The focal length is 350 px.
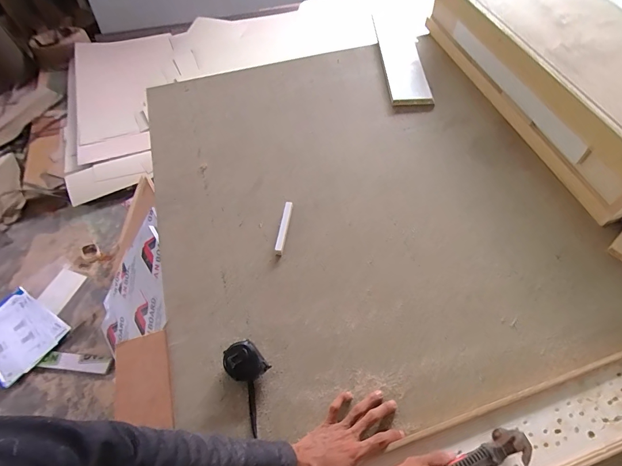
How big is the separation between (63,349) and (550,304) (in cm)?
164.9

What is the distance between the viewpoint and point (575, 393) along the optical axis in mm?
520

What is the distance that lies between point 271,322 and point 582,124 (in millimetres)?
737

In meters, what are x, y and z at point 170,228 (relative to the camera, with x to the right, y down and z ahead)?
(-0.301, -0.009, 0.767)

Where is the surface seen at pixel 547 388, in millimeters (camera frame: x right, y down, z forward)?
(368, 243, 519)

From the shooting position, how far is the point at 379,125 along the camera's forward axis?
898 millimetres

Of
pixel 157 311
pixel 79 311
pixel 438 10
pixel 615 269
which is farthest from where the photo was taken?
pixel 79 311

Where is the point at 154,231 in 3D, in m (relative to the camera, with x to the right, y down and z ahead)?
(-0.539, -0.002, 1.234)

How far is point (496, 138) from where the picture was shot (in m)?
0.832

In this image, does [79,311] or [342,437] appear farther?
[79,311]

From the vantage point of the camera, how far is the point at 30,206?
6.137 feet

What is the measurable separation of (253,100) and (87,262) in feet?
3.862

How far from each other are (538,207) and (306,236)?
0.503 meters

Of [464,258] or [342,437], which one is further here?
[464,258]

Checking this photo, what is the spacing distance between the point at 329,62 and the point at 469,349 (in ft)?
2.830

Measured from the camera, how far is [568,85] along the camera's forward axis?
0.707 meters

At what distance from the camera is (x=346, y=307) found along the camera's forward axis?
64.0 cm

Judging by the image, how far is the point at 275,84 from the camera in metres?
1.044

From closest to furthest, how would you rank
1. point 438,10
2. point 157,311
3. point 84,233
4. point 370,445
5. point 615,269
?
point 370,445, point 615,269, point 438,10, point 157,311, point 84,233

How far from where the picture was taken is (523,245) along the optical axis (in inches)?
26.90

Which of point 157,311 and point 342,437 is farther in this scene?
point 157,311

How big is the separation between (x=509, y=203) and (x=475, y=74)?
16.16 inches

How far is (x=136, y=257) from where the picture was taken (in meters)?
1.307
